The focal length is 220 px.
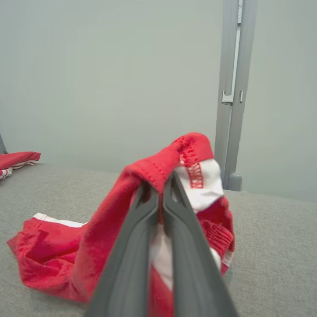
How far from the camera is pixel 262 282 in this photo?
0.771ft

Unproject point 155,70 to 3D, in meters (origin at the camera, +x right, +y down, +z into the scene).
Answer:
(-0.010, -0.264, 0.648)

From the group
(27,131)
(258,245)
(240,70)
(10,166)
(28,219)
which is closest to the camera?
(258,245)

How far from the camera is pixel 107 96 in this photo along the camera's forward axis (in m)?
0.731

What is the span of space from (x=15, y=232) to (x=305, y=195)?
0.749 m

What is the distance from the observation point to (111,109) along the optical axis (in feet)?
2.444

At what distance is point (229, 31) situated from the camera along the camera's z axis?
55.1 centimetres

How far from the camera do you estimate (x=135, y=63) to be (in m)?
0.657

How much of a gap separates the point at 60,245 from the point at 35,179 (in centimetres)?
26.3

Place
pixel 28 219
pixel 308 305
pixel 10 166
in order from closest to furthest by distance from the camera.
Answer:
pixel 308 305
pixel 28 219
pixel 10 166

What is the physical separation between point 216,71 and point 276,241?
467mm

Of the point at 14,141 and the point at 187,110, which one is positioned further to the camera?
the point at 14,141

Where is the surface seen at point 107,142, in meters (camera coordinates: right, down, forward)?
(-0.189, -0.058, 0.810)

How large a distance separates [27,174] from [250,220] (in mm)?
472

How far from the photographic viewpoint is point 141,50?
0.636 m

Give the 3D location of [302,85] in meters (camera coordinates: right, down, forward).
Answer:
(0.368, -0.186, 0.553)

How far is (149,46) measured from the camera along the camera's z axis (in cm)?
62.4

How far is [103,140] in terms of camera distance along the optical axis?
31.90 inches

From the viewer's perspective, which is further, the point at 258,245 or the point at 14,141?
the point at 14,141

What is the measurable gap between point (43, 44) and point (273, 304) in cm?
89.9

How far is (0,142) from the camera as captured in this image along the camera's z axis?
98.2 centimetres

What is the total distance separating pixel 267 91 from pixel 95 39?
0.529 meters

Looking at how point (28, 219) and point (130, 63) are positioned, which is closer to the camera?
point (28, 219)
